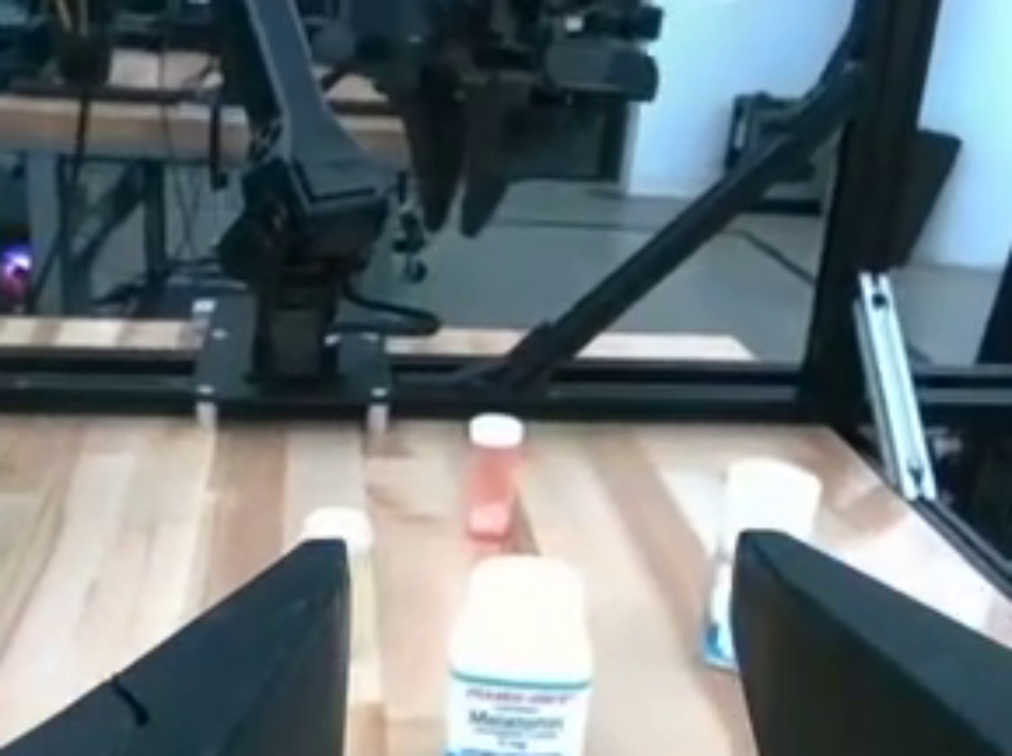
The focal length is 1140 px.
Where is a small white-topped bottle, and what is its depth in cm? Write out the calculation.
Pixel: (520, 656)
Opposite edges: (451, 679), (591, 688)
Apparent span = √((591 − 451)² + (688 − 679)²) = 140 px
Real span ≈ 4.8 cm
Distance from the camera = focal length × real span / apparent span = 1140 × 4.8 / 140 = 39.1 cm
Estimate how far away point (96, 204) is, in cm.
242.9
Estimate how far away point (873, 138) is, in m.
0.720
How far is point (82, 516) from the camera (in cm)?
59.3
